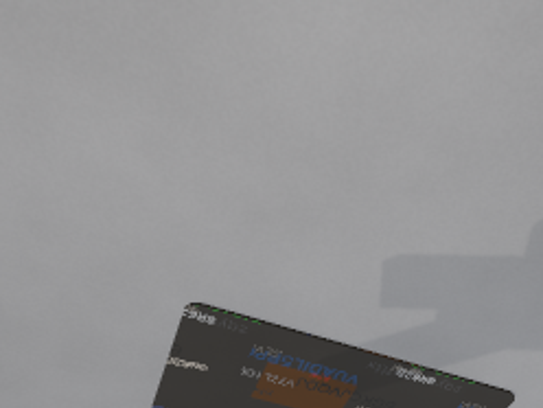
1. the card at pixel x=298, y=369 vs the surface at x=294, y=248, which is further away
That would be the card at pixel x=298, y=369.
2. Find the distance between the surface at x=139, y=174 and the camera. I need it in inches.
Looks like 4.3 in.
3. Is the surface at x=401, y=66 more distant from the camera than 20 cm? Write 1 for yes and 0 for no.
0
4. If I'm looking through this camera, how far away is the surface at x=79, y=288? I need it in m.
It's about 0.129 m away.
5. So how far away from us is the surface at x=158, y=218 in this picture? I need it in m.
Estimated at 0.115 m.
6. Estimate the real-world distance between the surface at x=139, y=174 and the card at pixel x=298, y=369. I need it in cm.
Close to 6.1 cm.
